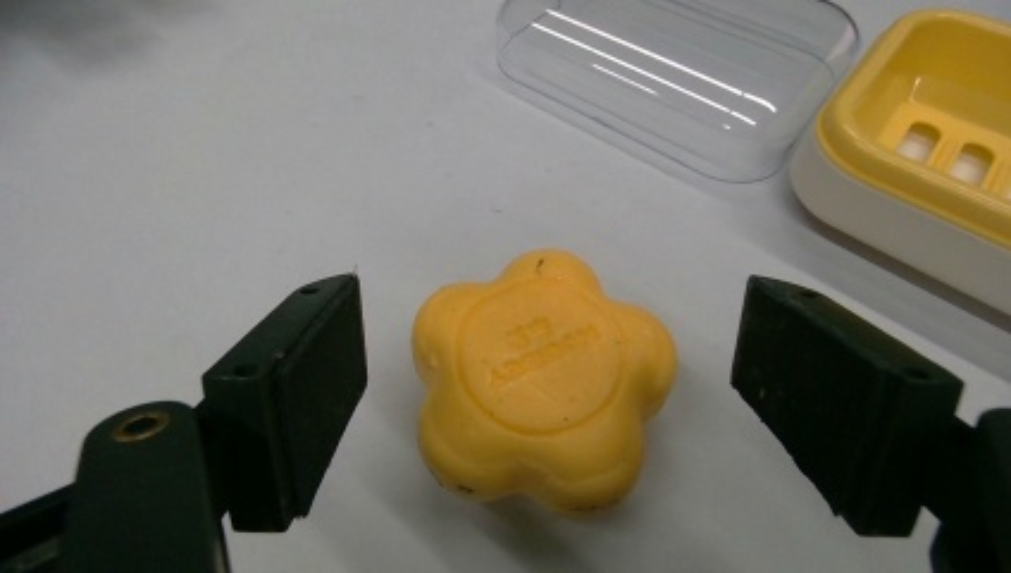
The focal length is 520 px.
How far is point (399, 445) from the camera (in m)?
0.14
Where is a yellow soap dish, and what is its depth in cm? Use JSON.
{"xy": [943, 132], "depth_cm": 18.6}
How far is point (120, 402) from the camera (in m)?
0.15
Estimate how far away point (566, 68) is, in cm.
22.5
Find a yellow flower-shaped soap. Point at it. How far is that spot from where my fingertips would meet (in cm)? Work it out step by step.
Where the fingertips would meet: pixel (545, 316), depth ~ 11.2 cm
Yellow flower-shaped soap: pixel (544, 380), depth ~ 11.1 cm
Ahead = object depth - fingertip depth = 11.1 - 11.2 = -0.1 cm
Right of the fingertips ~ 0.0 cm
Down from the fingertips ~ 1.4 cm
Total distance = sqrt(ahead**2 + right**2 + down**2) = sqrt((-0.1)**2 + 0.0**2 + 1.4**2) = 1.4 cm
